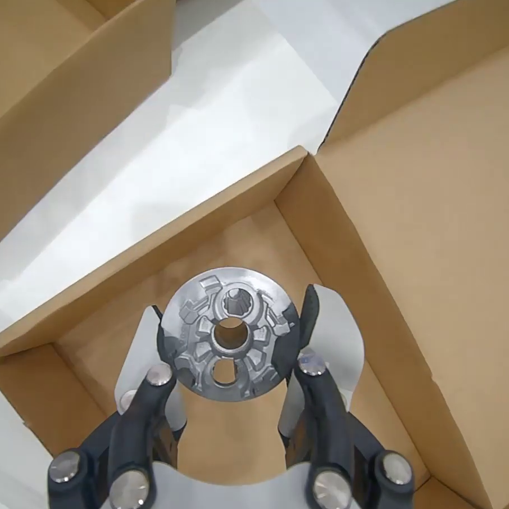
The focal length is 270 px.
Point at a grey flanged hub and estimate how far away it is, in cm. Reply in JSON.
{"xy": [228, 341], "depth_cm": 11.7}
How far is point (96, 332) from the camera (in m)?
0.200
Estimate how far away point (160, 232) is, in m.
0.134
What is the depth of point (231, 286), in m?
0.113
